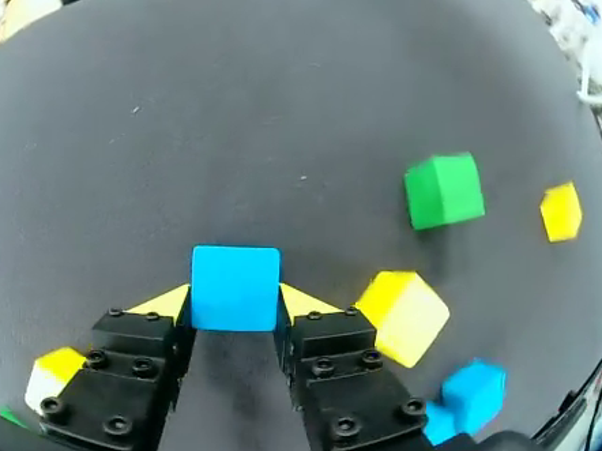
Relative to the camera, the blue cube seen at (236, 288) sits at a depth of 0.09 metres.
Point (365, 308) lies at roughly 0.12 metres from the camera.
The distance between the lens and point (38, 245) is 0.10 metres.
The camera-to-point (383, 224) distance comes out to 0.14 metres.
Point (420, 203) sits 0.14 metres from the camera.
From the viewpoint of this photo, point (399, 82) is 0.16 metres away.
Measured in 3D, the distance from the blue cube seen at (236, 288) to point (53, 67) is 0.18 metres.
